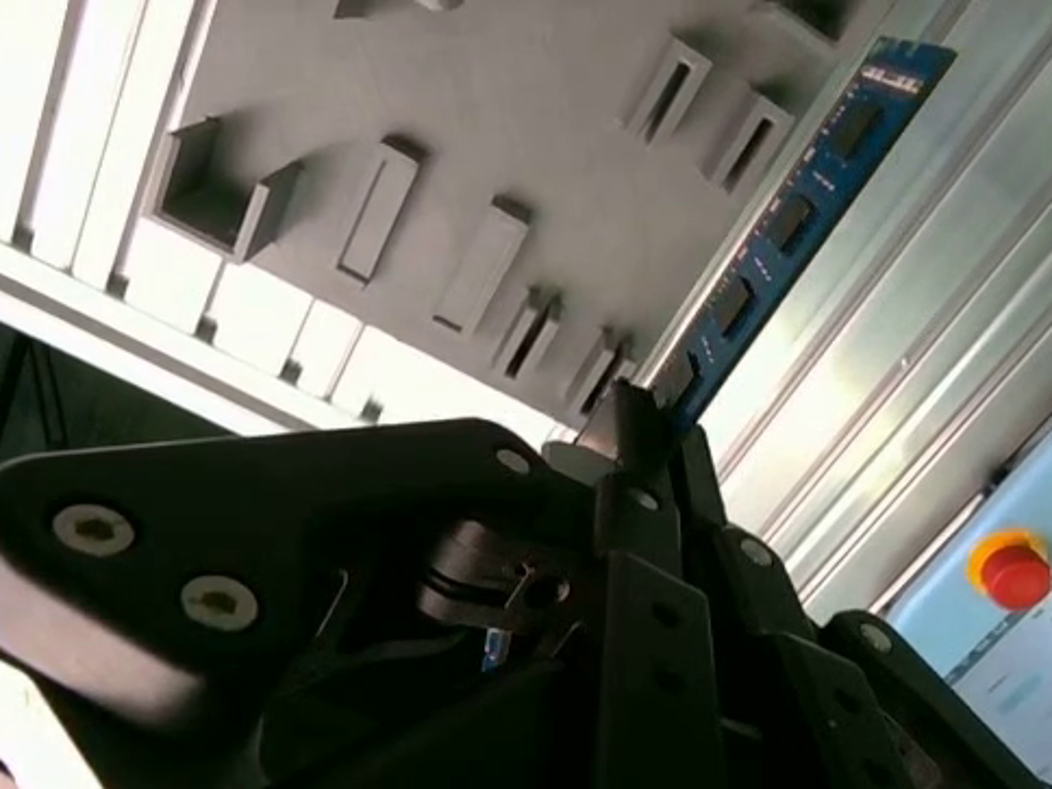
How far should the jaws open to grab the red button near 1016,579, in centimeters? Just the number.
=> 3.0
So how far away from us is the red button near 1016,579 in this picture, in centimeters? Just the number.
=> 38.4
